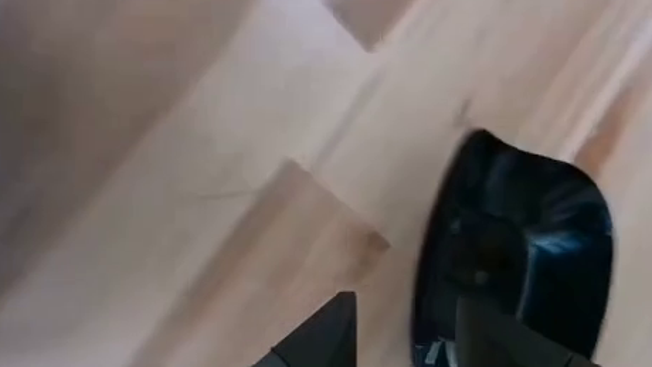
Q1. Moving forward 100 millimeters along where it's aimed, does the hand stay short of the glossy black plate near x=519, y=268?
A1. no

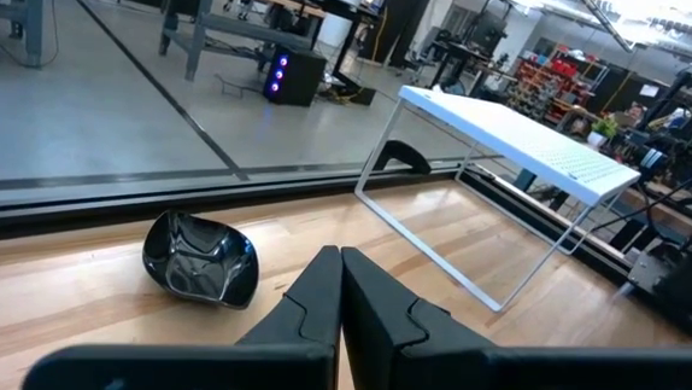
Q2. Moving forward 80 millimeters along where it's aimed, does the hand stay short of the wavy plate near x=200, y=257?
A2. yes

